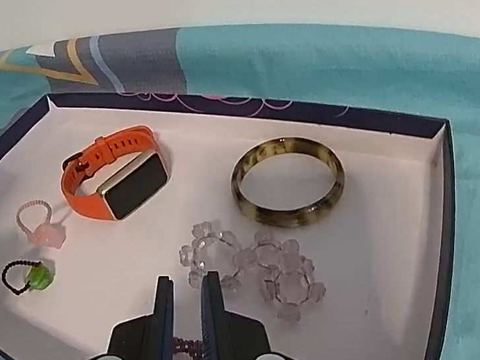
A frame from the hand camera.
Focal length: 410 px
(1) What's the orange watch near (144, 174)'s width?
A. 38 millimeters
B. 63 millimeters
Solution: B
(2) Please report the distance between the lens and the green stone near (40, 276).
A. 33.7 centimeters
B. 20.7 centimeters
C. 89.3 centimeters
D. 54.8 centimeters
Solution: B
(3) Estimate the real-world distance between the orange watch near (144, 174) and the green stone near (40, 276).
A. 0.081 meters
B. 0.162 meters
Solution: A
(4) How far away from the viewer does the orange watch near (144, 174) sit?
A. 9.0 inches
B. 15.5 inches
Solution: A
